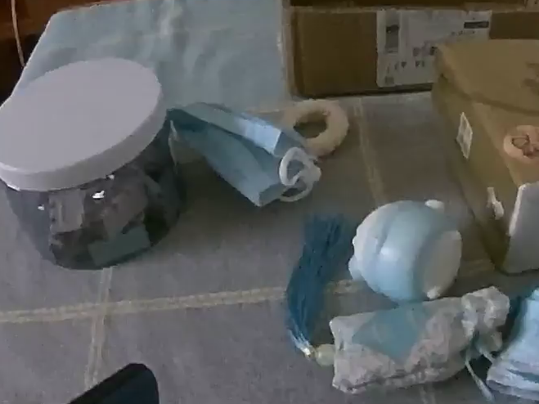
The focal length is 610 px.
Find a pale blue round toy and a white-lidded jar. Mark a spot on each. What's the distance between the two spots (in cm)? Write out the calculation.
Pale blue round toy: at (406, 249), depth ≈ 25.5 cm
White-lidded jar: at (87, 160), depth ≈ 25.3 cm
Offset across the image ≈ 14.7 cm
Depth offset = 25.5 - 25.3 = 0.2 cm
Straight-line distance = √(offset across the image² + depth offset²) = √(14.7² + 0.2²) = 14.7 cm
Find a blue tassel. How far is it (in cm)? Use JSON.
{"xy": [312, 270], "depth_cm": 29.5}
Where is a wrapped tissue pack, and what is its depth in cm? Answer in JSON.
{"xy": [419, 341], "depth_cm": 23.7}
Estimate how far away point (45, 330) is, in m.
0.267
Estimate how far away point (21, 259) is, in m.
0.299
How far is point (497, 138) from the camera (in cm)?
28.0
